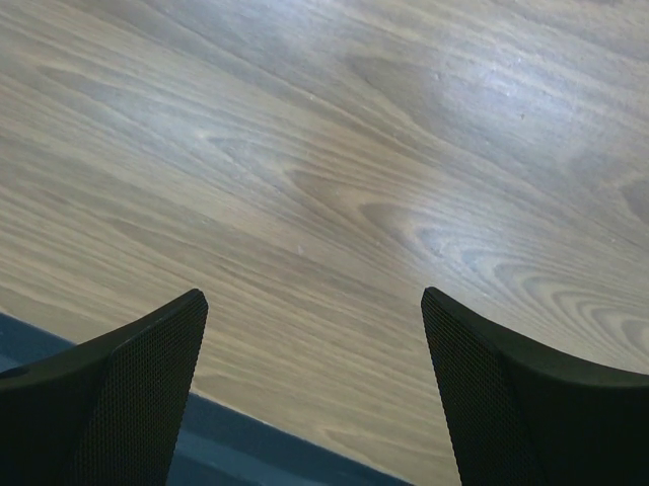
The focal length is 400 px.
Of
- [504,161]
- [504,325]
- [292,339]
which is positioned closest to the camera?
[504,161]

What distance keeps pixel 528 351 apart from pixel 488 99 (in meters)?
0.153

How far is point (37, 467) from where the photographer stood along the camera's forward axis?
0.066 metres

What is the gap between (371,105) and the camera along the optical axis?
0.674 ft

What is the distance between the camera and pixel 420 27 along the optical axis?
19.0 centimetres

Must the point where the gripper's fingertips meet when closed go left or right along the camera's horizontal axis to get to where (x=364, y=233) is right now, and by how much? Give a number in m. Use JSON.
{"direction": "right", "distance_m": 0.027}

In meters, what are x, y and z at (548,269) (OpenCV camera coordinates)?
(0.129, 0.014, 0.231)

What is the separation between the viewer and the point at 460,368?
0.108m

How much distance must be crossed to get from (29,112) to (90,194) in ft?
0.176

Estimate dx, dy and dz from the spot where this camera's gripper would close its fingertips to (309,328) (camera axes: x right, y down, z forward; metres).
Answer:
(-0.006, 0.035, 0.115)

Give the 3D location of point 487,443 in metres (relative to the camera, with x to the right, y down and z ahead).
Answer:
(0.037, 0.046, 0.091)

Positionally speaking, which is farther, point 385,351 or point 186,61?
point 385,351

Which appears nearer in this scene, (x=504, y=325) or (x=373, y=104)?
(x=373, y=104)

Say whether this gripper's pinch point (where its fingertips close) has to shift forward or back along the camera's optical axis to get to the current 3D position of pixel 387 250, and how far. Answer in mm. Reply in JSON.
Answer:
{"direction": "forward", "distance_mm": 87}

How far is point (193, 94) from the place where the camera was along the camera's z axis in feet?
0.695

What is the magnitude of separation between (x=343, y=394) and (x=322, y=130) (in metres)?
0.182

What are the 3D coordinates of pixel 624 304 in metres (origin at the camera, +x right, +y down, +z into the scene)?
(0.177, 0.035, 0.235)

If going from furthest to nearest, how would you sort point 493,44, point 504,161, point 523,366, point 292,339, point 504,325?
1. point 292,339
2. point 504,325
3. point 504,161
4. point 493,44
5. point 523,366

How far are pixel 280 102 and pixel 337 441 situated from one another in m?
0.245

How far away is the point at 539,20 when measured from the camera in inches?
7.23

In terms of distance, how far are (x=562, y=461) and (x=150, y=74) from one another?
23.3cm

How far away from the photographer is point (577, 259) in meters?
0.227

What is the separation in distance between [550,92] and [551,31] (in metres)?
0.027

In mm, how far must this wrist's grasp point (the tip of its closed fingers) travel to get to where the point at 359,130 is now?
104

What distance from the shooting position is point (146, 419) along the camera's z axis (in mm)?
101

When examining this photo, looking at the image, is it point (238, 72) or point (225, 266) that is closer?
point (238, 72)

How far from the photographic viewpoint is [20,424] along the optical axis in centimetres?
6.1
